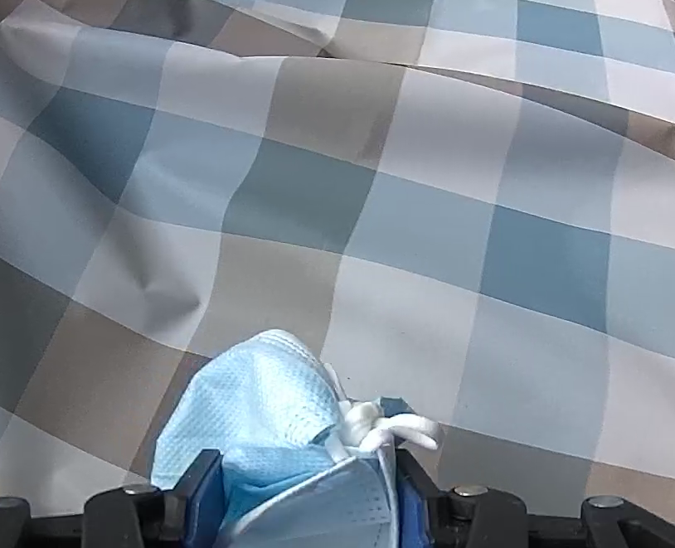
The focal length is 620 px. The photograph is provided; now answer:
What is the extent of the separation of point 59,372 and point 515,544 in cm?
24.2

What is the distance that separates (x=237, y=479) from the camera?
0.125 metres

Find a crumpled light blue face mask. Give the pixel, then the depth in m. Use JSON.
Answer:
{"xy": [259, 405], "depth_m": 0.137}

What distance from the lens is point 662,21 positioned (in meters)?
0.413

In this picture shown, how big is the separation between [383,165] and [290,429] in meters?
0.208

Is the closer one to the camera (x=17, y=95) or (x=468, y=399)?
(x=468, y=399)

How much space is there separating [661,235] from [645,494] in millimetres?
140

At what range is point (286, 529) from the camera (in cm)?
11.7

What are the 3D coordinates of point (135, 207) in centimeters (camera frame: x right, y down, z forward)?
(-10.4, -3.5, 30.8)

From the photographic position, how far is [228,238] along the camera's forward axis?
29.9cm

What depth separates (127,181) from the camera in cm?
31.5

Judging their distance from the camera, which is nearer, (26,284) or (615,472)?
(615,472)

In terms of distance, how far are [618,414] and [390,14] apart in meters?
0.316

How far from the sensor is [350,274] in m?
0.280

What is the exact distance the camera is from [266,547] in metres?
0.116

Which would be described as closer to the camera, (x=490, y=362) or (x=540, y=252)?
(x=490, y=362)

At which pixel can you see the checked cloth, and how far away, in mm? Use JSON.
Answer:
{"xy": [376, 140], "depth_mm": 315}

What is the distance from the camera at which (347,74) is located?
1.025ft

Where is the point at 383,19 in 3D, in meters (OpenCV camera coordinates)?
(0.034, -0.183, 0.417)
